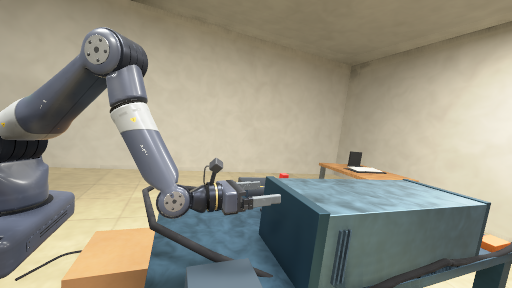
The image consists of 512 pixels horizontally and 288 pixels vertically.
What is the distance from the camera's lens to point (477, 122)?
11.021ft

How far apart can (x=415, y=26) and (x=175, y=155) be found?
17.352 feet

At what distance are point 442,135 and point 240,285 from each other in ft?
16.203

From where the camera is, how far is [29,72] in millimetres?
3466

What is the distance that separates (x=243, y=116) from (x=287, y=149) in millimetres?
1559

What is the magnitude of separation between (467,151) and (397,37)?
8.083ft

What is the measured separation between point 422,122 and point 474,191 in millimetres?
1475

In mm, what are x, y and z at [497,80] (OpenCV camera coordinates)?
(3842, -1010, 3184)

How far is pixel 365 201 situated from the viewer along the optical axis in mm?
556

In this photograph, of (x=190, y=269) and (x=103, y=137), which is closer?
(x=190, y=269)

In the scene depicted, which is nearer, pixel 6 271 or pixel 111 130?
pixel 6 271

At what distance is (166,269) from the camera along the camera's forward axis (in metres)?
0.487

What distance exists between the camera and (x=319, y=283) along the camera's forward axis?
447mm

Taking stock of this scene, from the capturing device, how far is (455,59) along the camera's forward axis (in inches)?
145.45

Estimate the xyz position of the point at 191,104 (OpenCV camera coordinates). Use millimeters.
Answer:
(-1445, -885, 4485)

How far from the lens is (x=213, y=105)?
183.49 inches

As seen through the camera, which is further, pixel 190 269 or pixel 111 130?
pixel 111 130

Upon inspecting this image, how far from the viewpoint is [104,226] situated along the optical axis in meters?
2.108

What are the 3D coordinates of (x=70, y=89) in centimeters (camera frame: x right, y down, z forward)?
(-39.5, -11.6, 42.6)

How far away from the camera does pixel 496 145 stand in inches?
123.64

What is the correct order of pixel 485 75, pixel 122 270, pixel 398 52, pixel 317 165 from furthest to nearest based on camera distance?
pixel 317 165 > pixel 398 52 > pixel 485 75 > pixel 122 270

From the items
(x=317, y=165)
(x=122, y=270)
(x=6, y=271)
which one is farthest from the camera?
(x=317, y=165)

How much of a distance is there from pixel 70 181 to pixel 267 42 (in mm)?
4803
